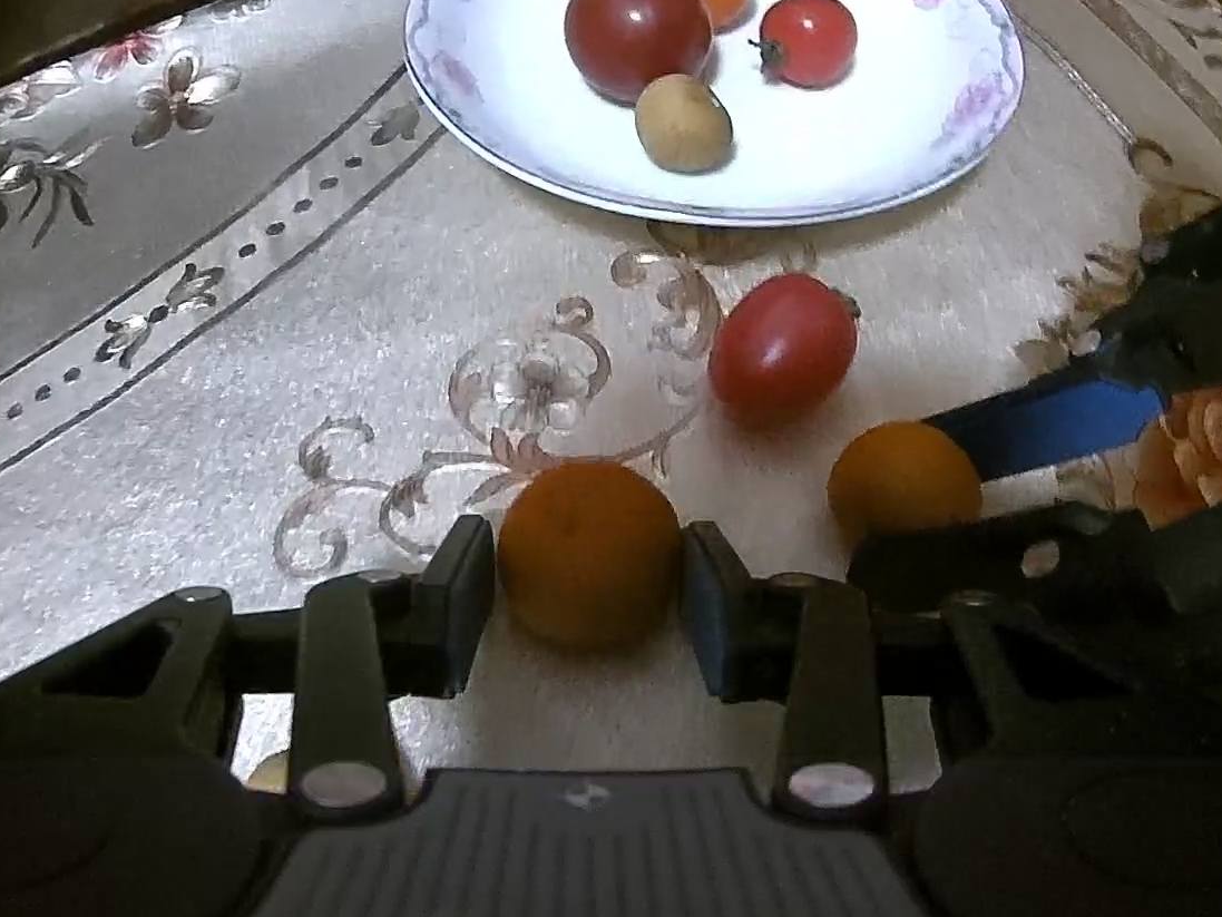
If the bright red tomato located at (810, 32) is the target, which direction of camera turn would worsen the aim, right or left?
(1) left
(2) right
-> 1
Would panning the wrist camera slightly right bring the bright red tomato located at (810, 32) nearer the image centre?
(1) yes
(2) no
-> 1
